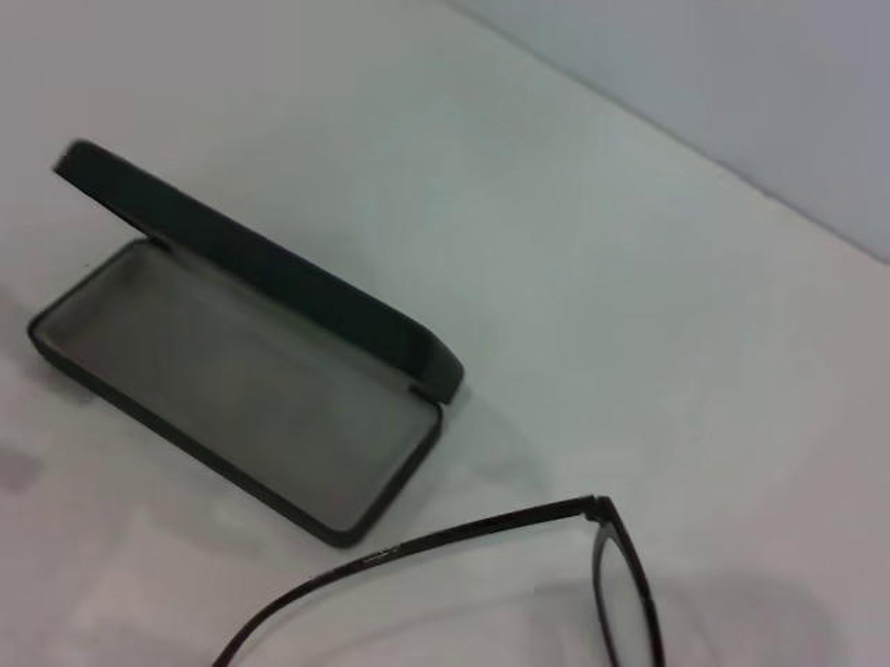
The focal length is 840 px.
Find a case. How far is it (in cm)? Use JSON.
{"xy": [298, 385], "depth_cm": 32.8}
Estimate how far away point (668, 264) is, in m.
0.385
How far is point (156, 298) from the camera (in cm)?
34.5
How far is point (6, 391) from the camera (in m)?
0.315
